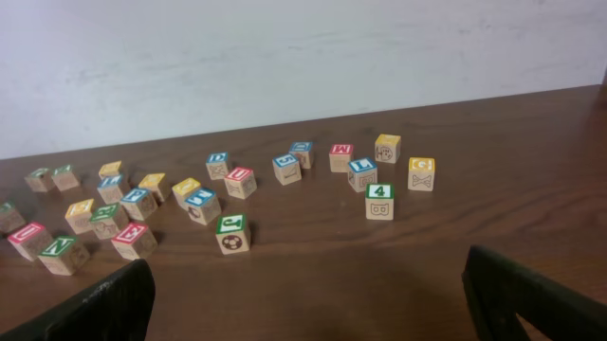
- I need to line up with the cube @ (232, 233). How far sideways?
(A) 72 millimeters left (B) 72 millimeters right
- A
- How far in the gripper's pointing direction does the block @ (136, 244) lie beyond the fingertips?
(A) 194 millimeters (B) 101 millimeters (C) 373 millimeters
- A
- which way to nudge the arm for the block @ (136, 244), left or right
(A) left (B) right
- A
- The cube @ (232, 233) — how far ahead of the fingertips along the approach axis?
(A) 193 millimeters (B) 51 millimeters (C) 100 millimeters
- A
